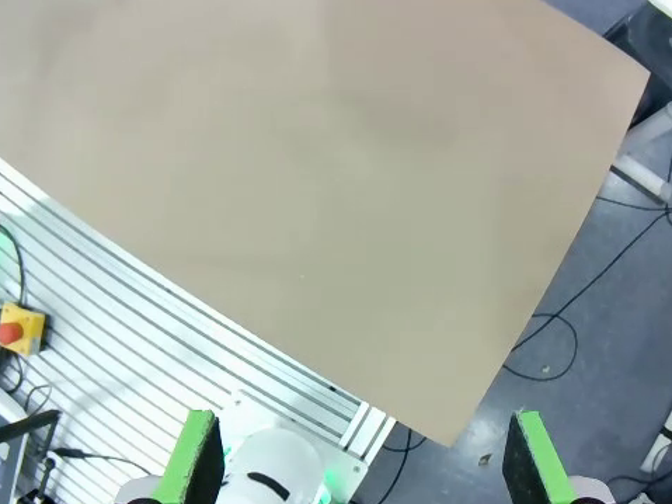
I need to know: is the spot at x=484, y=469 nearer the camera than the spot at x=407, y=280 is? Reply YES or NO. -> NO
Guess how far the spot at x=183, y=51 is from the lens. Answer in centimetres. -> 66.6 cm
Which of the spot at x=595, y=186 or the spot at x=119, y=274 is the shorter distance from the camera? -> the spot at x=595, y=186
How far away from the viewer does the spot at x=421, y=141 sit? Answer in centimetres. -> 62.7 cm
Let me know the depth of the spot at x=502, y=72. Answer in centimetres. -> 62.2 cm
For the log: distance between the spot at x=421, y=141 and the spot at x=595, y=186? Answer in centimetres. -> 23.8 cm
